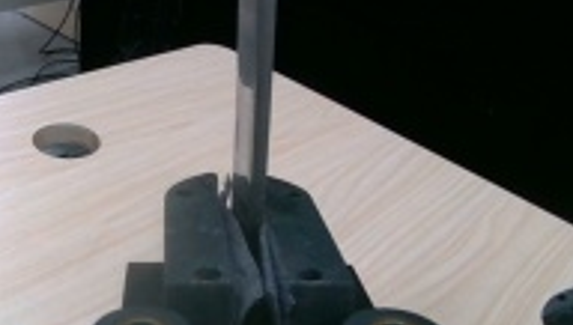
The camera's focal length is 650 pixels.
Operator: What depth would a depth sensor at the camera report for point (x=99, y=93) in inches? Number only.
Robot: 20.8
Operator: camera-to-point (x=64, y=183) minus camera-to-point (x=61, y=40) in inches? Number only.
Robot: -61.4
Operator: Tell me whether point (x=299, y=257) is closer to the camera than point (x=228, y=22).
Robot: yes
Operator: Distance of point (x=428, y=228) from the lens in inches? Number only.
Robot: 18.6
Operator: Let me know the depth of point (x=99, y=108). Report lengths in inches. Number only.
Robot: 20.1
